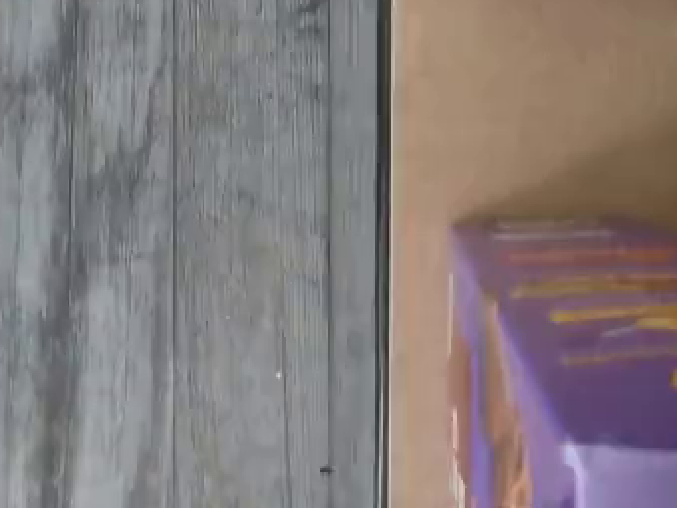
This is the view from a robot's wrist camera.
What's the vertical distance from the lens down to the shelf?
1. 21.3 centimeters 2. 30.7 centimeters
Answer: 2
